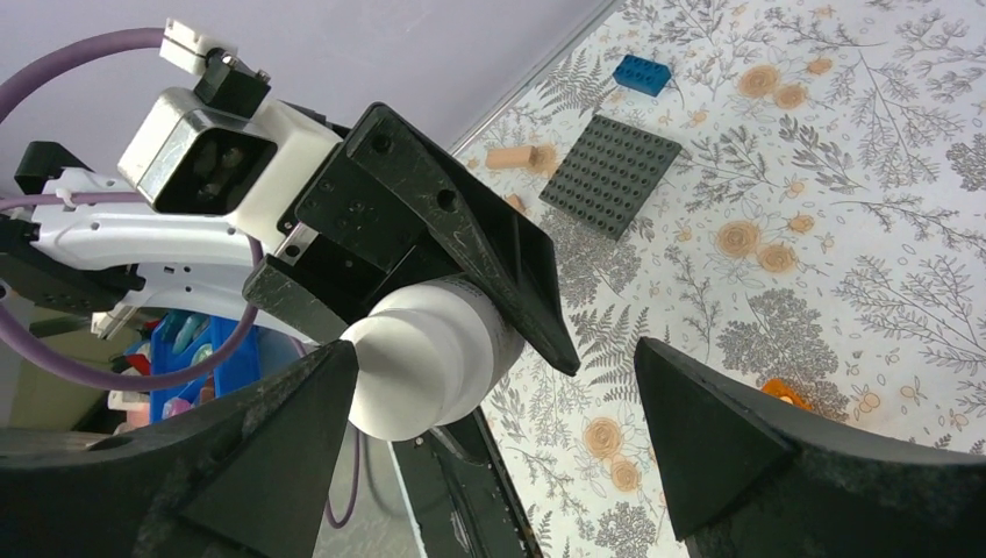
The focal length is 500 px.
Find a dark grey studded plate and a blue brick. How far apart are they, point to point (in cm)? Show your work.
Dark grey studded plate: at (600, 186), depth ≈ 59.4 cm
Blue brick: at (642, 74), depth ≈ 60.0 cm
Offset in the image plane ≈ 14.5 cm
Depth offset = 60.0 - 59.4 = 0.6 cm
Straight-line distance = √(offset in the image plane² + depth offset²) = √(14.5² + 0.6²) = 14.5 cm
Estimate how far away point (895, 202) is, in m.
0.428
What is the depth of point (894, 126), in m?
0.448
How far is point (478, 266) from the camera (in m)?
0.193
